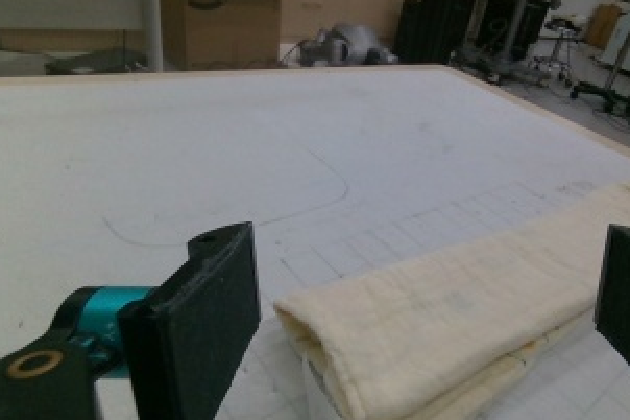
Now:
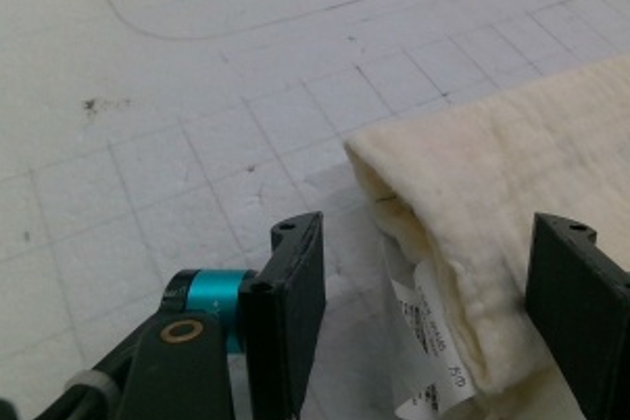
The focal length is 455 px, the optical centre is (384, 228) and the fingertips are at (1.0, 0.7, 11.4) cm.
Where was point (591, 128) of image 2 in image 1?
[428, 288]
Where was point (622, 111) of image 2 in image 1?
[447, 278]
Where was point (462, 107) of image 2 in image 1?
[350, 282]
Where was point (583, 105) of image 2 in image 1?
[422, 276]
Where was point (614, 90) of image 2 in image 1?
[442, 267]
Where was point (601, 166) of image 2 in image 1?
[434, 308]
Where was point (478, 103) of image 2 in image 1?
[360, 279]
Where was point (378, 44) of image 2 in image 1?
[296, 246]
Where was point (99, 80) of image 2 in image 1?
[101, 275]
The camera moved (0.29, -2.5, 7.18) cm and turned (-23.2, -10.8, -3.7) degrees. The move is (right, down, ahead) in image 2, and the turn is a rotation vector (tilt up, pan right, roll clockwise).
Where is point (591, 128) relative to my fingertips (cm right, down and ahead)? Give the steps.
In image 1: (428, 288)
Lens distortion: small
Without the rotation = (428, 288) rotated by (23.2, 10.8, 3.7) degrees = (523, 104)
Parallax in x = 523 - 591 = -68 px
Pixels from centre = 523 - 384 = 139 px
Depth = (focal length * move right - pixels from centre * move ahead) / parallax = (455 * 0.29 - 139 * 7.18) / (-68) = (131.95 - 998.02) / (-68) = -866.07 / (-68) = 12.7 cm
Right of the camera = (x - centre x) * depth / focal length = (591 - 384) * 12.7 / 455 = 5.8 cm
Down from the camera = (y - centre y) * depth / focal length = (128 - 228) * 12.7 / 455 = -2.8 cm
Offset = (right, down, depth) - fingertips = (5.8, -2.8, 12.7) - (1.0, 0.7, 11.4) = (4.8, -3.5, 1.3) cm
Would the fingertips close on that exact spot? no
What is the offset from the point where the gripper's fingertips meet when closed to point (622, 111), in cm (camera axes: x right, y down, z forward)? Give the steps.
In image 1: (447, 278)
Lens distortion: small
Without the rotation = (447, 278) rotated by (23.2, 10.8, 3.7) degrees = (546, 94)
Parallax in x = 546 - 622 = -76 px
Pixels from centre = 546 - 384 = 162 px
Depth = (focal length * move right - pixels from centre * move ahead) / parallax = (455 * 0.29 - 162 * 7.18) / (-76) = (131.95 - 1163.16) / (-76) = -1031.21 / (-76) = 13.6 cm
Right of the camera = (x - centre x) * depth / focal length = (622 - 384) * 13.6 / 455 = 7.1 cm
Down from the camera = (y - centre y) * depth / focal length = (111 - 228) * 13.6 / 455 = -3.5 cm
Offset = (right, down, depth) - fingertips = (7.1, -3.5, 13.6) - (1.0, 0.7, 11.4) = (6.1, -4.2, 2.2) cm
Would the fingertips close on that exact spot? no
